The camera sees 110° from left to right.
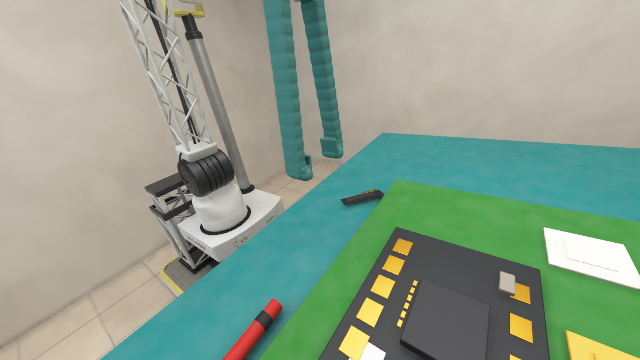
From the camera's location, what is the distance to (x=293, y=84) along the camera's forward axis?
1.080 ft

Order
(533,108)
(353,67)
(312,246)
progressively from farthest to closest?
(353,67)
(533,108)
(312,246)

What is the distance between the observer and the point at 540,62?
51.72 inches

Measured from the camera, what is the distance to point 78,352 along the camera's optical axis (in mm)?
1100

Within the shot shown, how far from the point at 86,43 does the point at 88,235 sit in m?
1.093

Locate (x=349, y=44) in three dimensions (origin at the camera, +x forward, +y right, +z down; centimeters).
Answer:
(189.4, 24.8, -113.8)

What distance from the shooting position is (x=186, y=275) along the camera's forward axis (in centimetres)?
106.8

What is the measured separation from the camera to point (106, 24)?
1.268 meters

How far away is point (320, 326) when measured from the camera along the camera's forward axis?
320mm

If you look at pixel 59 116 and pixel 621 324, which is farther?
pixel 59 116

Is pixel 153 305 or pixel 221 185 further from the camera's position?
pixel 153 305

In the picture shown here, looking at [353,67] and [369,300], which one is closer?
[369,300]

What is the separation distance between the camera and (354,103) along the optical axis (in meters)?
2.112

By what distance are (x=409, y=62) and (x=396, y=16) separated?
324 millimetres

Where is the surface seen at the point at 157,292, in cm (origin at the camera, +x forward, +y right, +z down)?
(135.2, -97.4, 67.5)

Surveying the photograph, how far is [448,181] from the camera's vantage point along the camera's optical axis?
615 mm

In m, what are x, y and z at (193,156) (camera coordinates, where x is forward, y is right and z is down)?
(0.754, -0.423, -0.079)

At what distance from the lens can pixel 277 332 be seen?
329mm

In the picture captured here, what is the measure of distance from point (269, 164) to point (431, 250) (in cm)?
217.6

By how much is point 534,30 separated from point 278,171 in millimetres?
2240

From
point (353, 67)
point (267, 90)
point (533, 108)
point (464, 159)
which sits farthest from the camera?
point (267, 90)

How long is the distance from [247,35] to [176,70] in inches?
60.85

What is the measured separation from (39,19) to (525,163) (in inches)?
83.28
